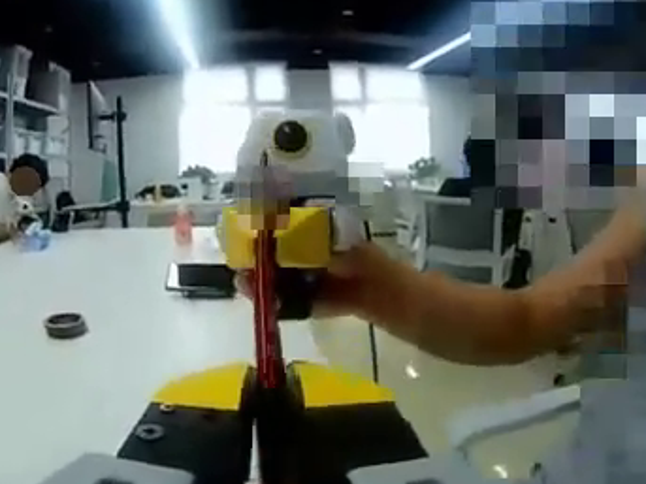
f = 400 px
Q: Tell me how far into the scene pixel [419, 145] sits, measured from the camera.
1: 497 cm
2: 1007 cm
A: 1: 497 cm
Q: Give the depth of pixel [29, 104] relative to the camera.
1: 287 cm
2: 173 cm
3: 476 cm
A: 1: 287 cm
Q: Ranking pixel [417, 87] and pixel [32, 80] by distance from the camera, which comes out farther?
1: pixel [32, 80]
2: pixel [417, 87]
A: 2: pixel [417, 87]
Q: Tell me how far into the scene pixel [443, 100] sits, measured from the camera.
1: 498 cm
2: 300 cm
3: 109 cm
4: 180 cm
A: 1: 498 cm
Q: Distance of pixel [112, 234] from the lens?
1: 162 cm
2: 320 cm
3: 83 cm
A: 1: 162 cm
